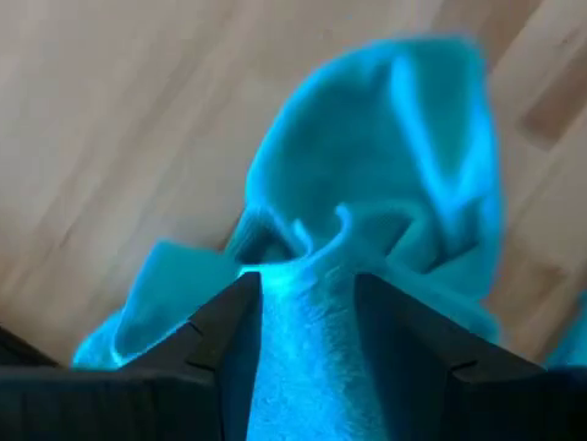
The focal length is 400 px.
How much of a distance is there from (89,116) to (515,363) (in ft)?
0.614

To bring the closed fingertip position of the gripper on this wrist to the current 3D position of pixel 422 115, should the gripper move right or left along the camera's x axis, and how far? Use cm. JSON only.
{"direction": "right", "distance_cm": 4.6}

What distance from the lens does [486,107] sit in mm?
181

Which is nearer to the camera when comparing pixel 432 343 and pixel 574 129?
pixel 432 343

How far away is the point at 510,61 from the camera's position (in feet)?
0.588

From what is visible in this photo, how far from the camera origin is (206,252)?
175mm

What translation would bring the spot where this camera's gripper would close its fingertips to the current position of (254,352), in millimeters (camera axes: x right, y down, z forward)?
(-14, 10, -20)

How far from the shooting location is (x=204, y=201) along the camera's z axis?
0.607 ft

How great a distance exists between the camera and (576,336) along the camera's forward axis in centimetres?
19.2

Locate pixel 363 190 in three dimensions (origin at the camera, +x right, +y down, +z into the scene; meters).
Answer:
(0.029, -0.012, 0.164)

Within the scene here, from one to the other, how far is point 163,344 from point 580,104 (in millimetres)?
204

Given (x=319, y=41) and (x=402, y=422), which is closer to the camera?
(x=402, y=422)

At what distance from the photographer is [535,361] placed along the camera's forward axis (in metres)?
0.197

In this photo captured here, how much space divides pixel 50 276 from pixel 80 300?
1.9cm

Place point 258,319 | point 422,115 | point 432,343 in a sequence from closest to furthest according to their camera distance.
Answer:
1. point 432,343
2. point 258,319
3. point 422,115

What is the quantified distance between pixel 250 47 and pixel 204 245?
93mm

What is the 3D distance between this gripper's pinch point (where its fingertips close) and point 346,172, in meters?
0.070

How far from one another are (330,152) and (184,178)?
0.069 m

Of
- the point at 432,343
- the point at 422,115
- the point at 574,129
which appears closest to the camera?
the point at 432,343

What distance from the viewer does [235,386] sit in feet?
0.227

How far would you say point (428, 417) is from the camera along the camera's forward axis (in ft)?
0.221

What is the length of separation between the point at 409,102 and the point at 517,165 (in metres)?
0.065

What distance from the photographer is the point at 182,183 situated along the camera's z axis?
0.184 metres

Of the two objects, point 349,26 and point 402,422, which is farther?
point 349,26

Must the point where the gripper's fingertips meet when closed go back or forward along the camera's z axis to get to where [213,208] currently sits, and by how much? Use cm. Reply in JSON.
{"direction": "forward", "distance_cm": 7.6}

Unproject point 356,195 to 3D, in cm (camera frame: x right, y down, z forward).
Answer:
(2.5, -1.0, 16.3)

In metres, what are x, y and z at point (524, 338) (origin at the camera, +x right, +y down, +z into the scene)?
(0.112, 0.058, 0.196)
